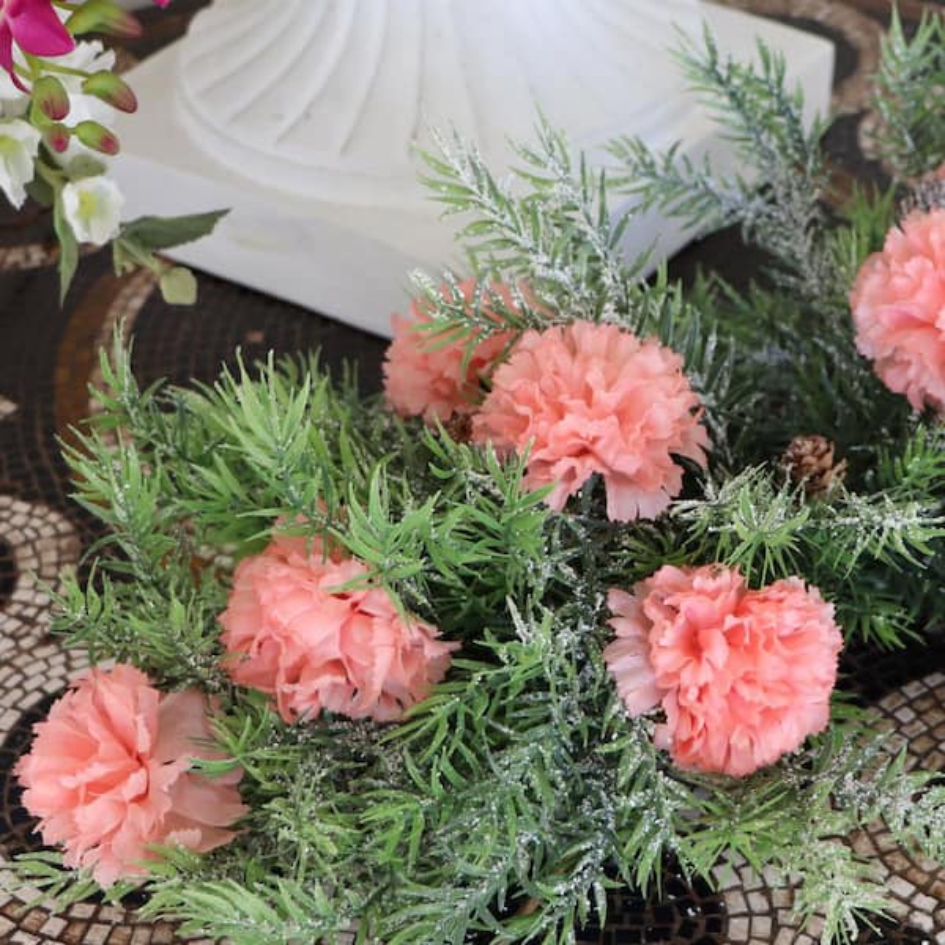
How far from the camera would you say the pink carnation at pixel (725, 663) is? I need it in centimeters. 65.1 cm
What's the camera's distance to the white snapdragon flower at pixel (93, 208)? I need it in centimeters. 73.7 cm
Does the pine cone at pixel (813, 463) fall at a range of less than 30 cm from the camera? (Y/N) N
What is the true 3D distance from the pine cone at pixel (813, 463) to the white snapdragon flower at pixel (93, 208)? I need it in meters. 0.277 m
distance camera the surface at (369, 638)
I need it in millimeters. 663 mm
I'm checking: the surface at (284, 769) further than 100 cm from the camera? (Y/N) N
